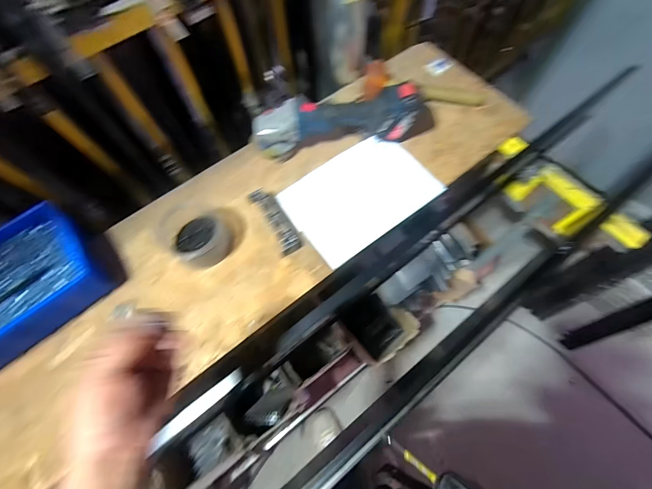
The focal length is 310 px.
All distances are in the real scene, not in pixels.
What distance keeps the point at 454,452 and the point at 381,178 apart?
4.261 ft

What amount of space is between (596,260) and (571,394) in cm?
60.3

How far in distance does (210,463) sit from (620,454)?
159.6 centimetres

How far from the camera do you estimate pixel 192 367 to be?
540 mm

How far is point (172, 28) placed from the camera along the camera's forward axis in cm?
59.2

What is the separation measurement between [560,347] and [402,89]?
1.476 m

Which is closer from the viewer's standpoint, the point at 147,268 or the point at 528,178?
the point at 147,268

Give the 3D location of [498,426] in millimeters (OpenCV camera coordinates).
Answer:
(770, 809, 1374)

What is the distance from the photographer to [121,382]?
0.266m

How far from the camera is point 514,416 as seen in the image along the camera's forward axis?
4.532 ft

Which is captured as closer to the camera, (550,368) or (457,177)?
(457,177)

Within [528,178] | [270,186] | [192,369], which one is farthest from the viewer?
[528,178]

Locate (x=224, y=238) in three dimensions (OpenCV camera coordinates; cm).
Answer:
(-21.0, -1.3, 63.7)

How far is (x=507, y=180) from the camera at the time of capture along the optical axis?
82.9 centimetres

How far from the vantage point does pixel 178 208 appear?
65.4 cm

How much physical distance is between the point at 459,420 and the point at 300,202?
1.296 metres

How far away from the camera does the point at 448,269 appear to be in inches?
42.38

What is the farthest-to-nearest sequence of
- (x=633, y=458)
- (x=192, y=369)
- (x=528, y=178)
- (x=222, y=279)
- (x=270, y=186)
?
1. (x=633, y=458)
2. (x=528, y=178)
3. (x=270, y=186)
4. (x=222, y=279)
5. (x=192, y=369)

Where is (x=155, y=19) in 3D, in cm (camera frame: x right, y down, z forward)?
(-32.5, -43.0, 58.9)

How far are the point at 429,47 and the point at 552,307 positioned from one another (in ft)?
4.176

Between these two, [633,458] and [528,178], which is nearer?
[528,178]

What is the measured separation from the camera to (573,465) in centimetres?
127.9

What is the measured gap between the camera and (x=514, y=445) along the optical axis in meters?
1.343
